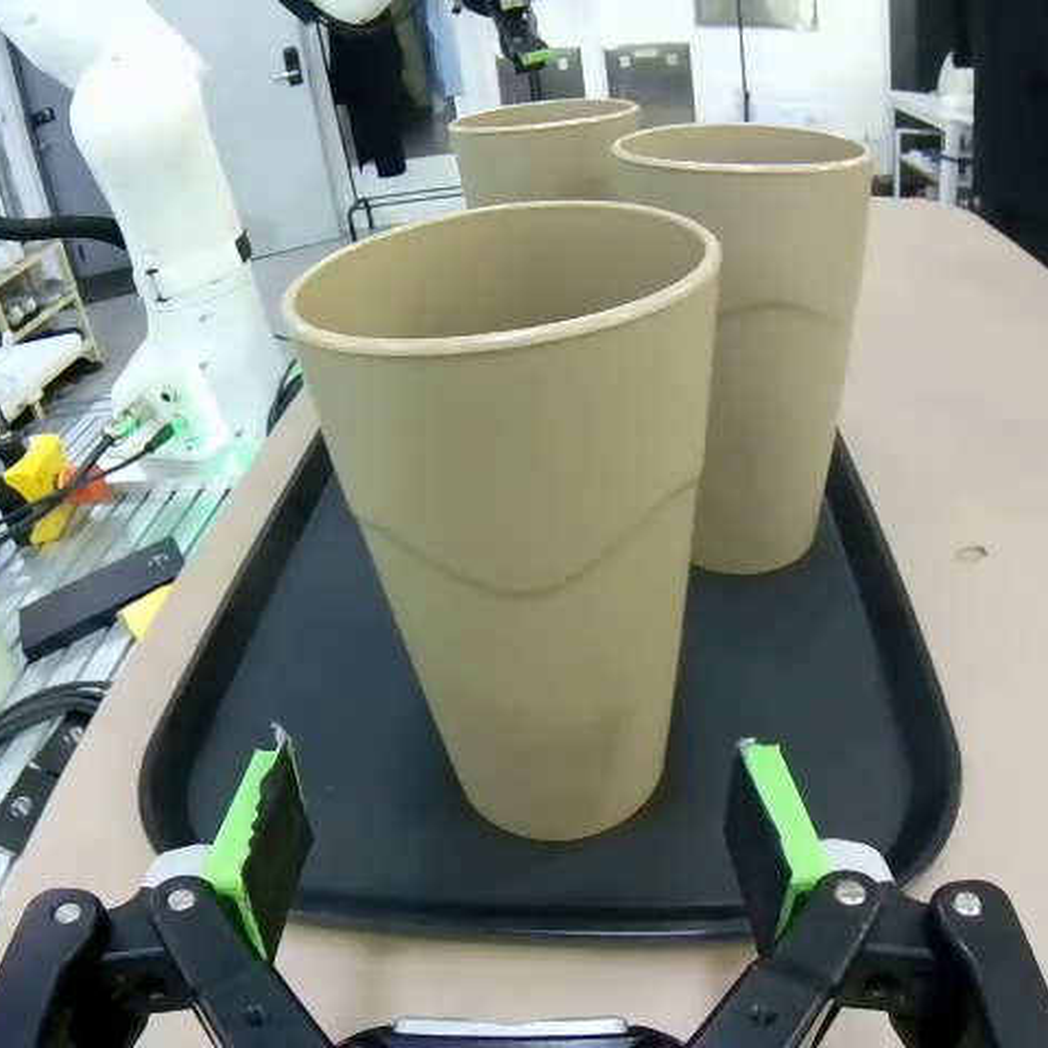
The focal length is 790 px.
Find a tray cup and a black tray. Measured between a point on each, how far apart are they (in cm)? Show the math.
Tray cup: pixel (503, 359), depth ≈ 11.6 cm
Black tray: pixel (804, 656), depth ≈ 25.8 cm
Offset in the image plane ≈ 12.2 cm
Depth offset = 25.8 - 11.6 = 14.2 cm
Straight-line distance = √(offset in the image plane² + depth offset²) = √(12.2² + 14.2²) = 18.7 cm
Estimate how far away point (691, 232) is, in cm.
15.1
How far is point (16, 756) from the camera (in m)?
0.46
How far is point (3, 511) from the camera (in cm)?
63.5
